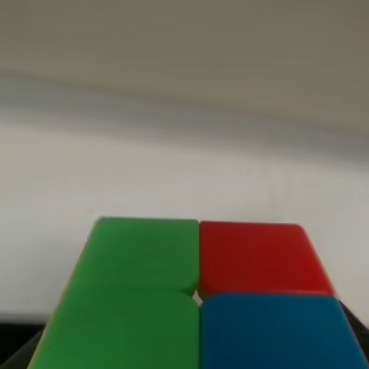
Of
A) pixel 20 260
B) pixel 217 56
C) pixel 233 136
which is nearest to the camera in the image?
pixel 20 260

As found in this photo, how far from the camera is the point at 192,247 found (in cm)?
8.4

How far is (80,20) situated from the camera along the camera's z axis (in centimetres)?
28.3

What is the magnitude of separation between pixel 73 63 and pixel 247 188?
178mm

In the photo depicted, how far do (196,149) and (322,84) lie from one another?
0.454 feet

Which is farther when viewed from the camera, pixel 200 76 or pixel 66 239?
pixel 200 76

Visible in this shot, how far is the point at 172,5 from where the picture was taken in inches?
11.06

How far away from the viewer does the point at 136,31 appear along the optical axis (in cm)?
29.4

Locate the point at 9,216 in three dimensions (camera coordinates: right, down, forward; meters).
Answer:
(-0.109, 0.020, 0.227)

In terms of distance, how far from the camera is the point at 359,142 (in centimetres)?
38.8

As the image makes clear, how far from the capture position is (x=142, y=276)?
0.077 m

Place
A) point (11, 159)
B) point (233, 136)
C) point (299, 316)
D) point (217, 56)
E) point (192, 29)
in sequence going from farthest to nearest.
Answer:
point (233, 136) → point (217, 56) → point (192, 29) → point (11, 159) → point (299, 316)

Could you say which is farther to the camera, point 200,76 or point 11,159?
point 200,76

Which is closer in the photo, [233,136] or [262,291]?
[262,291]

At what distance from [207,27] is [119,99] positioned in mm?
96

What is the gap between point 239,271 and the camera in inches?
3.03

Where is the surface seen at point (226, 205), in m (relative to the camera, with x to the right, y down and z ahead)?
(0.032, 0.016, 0.281)

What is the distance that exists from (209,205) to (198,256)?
0.196 metres

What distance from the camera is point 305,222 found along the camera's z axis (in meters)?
0.291

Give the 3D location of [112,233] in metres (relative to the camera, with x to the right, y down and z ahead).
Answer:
(-0.017, 0.012, 0.088)

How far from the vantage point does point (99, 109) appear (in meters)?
0.316

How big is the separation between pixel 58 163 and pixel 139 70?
11.3 centimetres

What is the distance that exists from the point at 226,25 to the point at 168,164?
0.119 m
